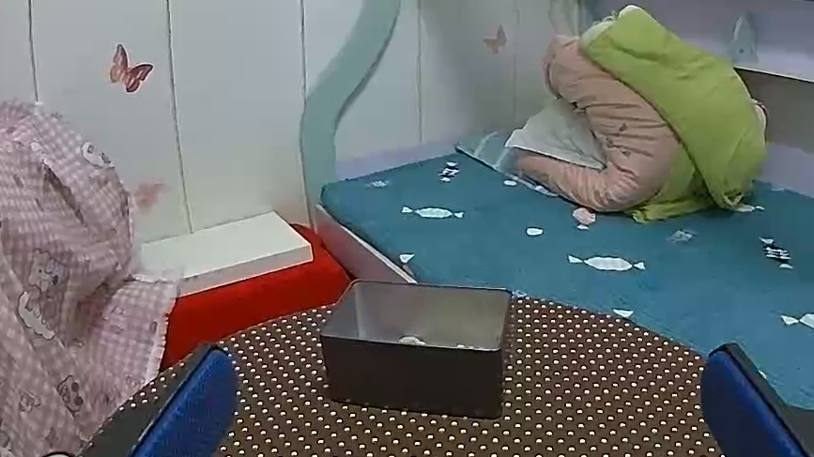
width of the small grey metal tin in scene: 14.2 cm
the small grey metal tin distance from lens: 41.8 cm
